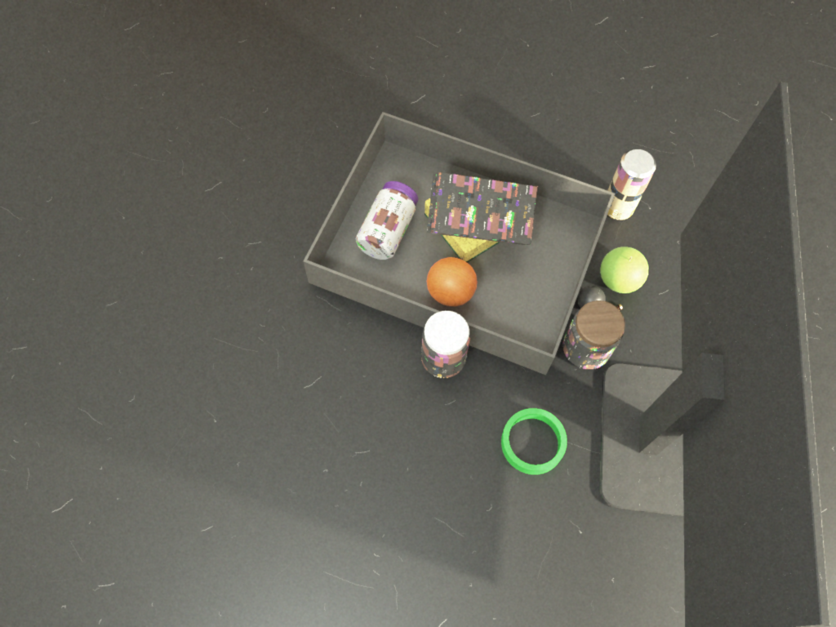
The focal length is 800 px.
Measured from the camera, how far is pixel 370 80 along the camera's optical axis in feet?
4.713

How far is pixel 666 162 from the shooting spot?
1.377 metres

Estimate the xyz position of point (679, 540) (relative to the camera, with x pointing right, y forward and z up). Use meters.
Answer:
(0.368, 1.124, -0.320)

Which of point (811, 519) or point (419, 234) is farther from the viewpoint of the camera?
point (419, 234)

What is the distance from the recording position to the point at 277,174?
1355 mm

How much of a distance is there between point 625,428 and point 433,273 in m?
0.367

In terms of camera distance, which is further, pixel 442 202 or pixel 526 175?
pixel 526 175

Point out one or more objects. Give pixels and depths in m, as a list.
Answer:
- jar [387,220]: 1.244 m
- monitor [732,403]: 0.893 m

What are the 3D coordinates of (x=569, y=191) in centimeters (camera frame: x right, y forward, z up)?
(24.6, 129.8, 19.8)

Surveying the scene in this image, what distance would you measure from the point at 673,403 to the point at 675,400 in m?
0.010

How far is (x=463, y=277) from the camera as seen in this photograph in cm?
119.8

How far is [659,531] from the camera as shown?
1.129 metres

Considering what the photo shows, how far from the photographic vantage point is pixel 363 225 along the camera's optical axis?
1.254m

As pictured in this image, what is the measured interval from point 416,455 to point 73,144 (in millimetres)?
799

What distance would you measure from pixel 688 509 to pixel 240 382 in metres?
0.656

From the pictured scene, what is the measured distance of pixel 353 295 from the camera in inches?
49.05

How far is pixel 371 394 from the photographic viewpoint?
120.3 centimetres

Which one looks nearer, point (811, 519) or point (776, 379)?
point (811, 519)
